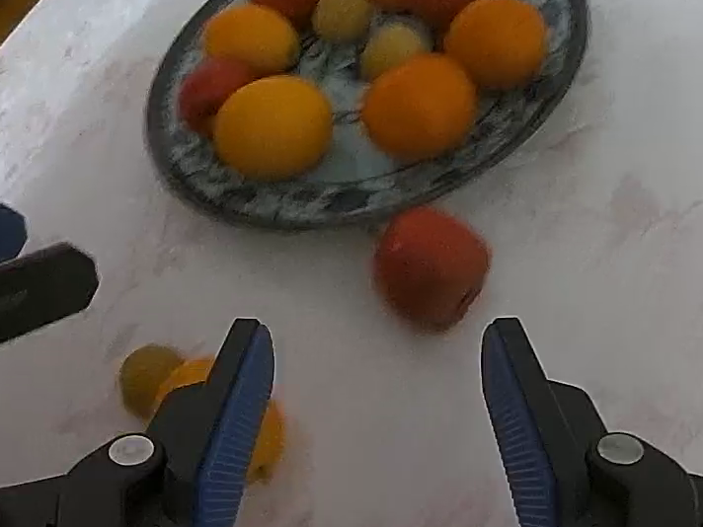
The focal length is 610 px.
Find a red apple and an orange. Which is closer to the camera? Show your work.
Red apple: pixel (430, 262), depth ≈ 15.1 cm
Orange: pixel (420, 110), depth ≈ 17.6 cm
Comparison: 15.1 < 17.6
Closer to the camera: red apple
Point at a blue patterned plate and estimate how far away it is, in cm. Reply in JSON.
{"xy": [354, 186], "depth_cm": 19.7}
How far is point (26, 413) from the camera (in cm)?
18.4
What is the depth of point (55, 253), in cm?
14.1
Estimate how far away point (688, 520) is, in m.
0.061
